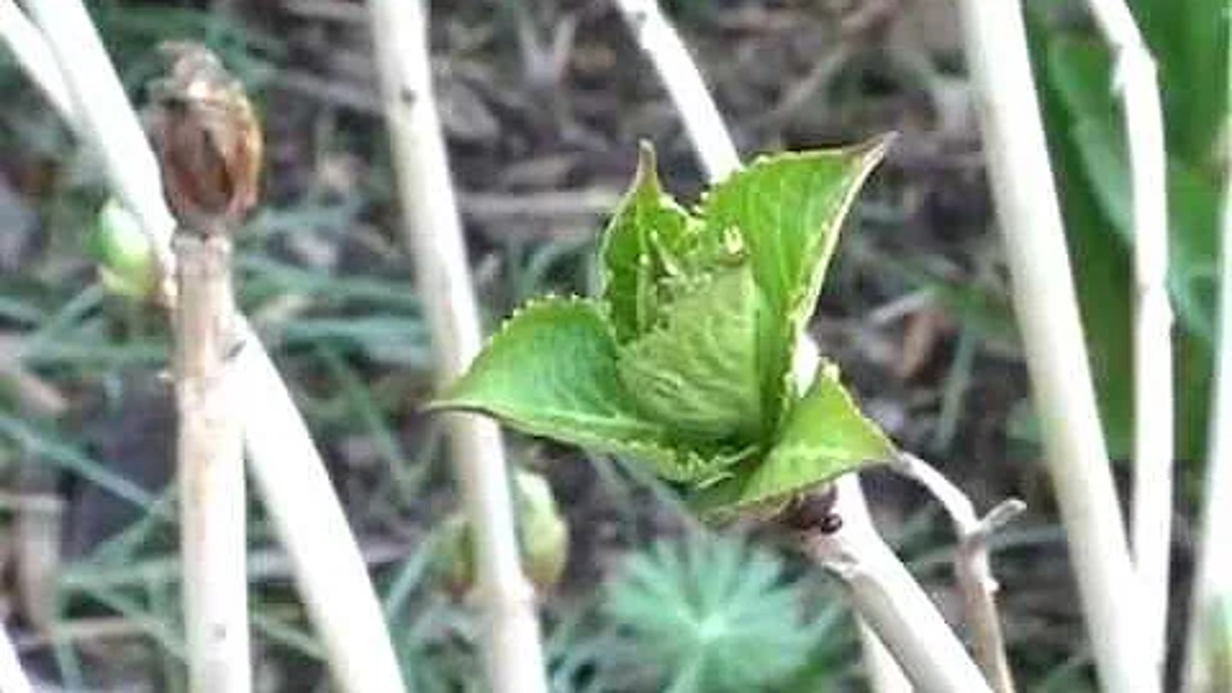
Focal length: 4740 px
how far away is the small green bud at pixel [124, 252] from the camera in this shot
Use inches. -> about 24.7 inches
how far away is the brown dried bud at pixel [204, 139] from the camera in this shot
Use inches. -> about 18.6 inches
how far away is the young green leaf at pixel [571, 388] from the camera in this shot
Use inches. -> about 19.5 inches
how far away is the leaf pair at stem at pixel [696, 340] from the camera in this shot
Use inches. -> about 18.9 inches
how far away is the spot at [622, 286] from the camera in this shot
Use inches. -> about 19.7 inches
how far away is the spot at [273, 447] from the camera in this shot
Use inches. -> about 23.7 inches
